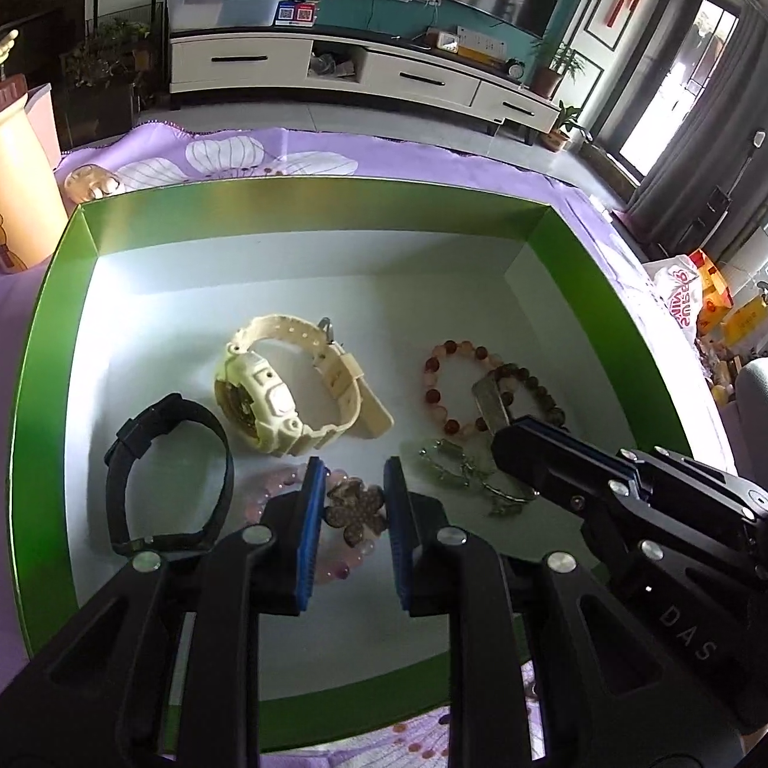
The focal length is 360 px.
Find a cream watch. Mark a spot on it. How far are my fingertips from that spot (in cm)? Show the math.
Where the fingertips would meet: pixel (351, 469), depth ~ 13.1 cm
Cream watch: pixel (256, 398), depth ~ 12.9 cm
Ahead = object depth - fingertip depth = 12.9 - 13.1 = -0.2 cm
Right of the fingertips ~ -3.5 cm
Down from the fingertips ~ -2.6 cm
Straight-line distance = sqrt(ahead**2 + right**2 + down**2) = sqrt((-0.2)**2 + (-3.5)**2 + (-2.6)**2) = 4.4 cm
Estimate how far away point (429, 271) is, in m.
0.23
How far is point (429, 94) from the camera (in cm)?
133.9
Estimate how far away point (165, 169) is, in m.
0.25
